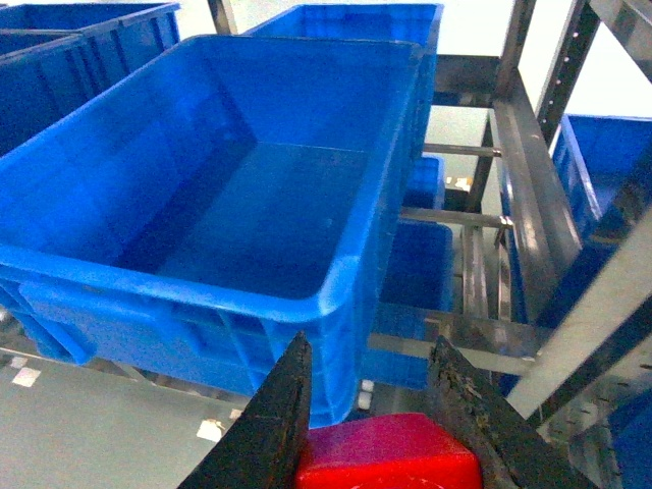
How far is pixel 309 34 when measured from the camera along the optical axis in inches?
36.62

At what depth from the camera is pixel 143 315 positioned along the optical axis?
24.0cm

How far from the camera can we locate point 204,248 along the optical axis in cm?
49.9

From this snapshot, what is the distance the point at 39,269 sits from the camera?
0.246 metres

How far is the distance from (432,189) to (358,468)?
1.082 meters

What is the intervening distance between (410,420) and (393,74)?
526mm

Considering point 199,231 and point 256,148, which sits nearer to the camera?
point 199,231

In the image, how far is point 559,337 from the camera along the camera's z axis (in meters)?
0.340

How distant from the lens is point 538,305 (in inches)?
16.79

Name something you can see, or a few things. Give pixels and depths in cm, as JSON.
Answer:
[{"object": "sloped rails", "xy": [472, 267], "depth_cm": 104.7}, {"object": "red block", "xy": [393, 453], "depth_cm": 7.4}]

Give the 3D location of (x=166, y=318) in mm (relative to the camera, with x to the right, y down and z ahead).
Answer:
(-100, 38, 246)

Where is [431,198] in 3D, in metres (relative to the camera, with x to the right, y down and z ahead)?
(0.264, -0.154, 1.086)

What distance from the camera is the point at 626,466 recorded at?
0.609 metres

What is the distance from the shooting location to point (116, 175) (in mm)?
458

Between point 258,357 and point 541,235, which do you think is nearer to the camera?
point 258,357

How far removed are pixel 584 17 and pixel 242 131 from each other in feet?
2.181

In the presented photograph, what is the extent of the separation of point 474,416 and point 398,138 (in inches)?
12.79

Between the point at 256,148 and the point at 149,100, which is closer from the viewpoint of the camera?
the point at 149,100
